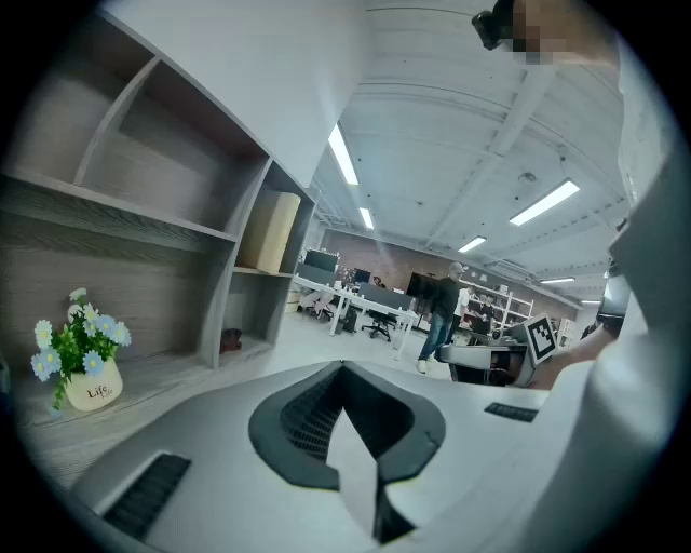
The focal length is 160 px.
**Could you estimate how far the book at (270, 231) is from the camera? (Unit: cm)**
42 centimeters.

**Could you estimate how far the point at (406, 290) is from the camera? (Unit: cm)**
507 centimeters.

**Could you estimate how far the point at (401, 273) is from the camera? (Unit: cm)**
514 centimeters.

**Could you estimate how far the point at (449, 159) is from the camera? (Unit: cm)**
168 centimeters.

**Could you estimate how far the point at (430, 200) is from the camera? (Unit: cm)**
282 centimeters.

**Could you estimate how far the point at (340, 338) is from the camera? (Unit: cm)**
278 centimeters.

